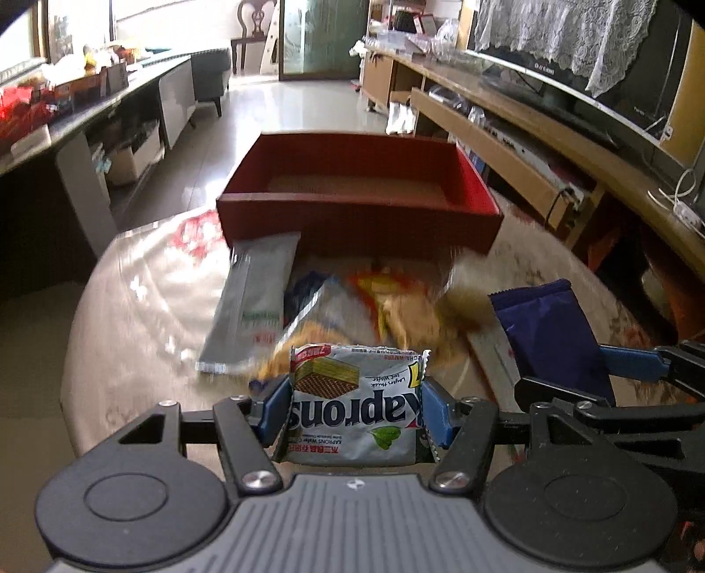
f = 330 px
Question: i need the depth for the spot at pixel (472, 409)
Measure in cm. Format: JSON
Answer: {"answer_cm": 9}

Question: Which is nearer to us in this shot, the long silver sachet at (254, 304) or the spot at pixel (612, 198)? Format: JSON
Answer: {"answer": "long silver sachet at (254, 304)"}

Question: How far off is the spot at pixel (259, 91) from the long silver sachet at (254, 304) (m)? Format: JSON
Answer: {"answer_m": 2.24}

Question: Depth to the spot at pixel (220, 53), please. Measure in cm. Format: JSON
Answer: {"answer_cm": 116}

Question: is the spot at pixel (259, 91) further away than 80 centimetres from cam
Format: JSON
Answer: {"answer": true}

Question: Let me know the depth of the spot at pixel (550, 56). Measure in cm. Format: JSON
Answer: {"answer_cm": 52}

